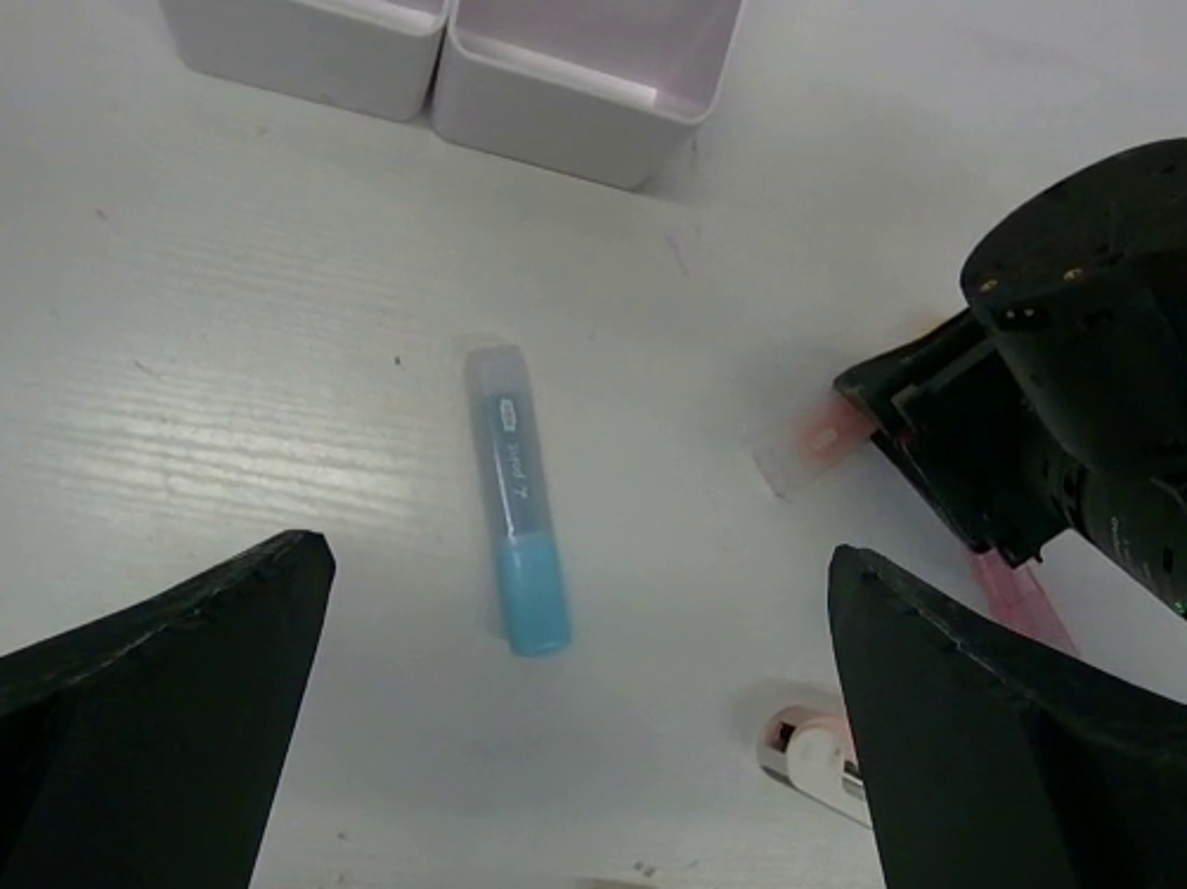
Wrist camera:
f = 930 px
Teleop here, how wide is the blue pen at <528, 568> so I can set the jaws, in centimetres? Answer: Looks like 2.2 centimetres.
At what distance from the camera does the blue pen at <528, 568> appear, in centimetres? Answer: 34.7 centimetres from the camera.
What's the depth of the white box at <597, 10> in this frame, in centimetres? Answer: It's about 33.9 centimetres away.
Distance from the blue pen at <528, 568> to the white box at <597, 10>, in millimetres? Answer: Approximately 207 millimetres.
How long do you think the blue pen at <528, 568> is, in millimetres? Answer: Roughly 118 millimetres.
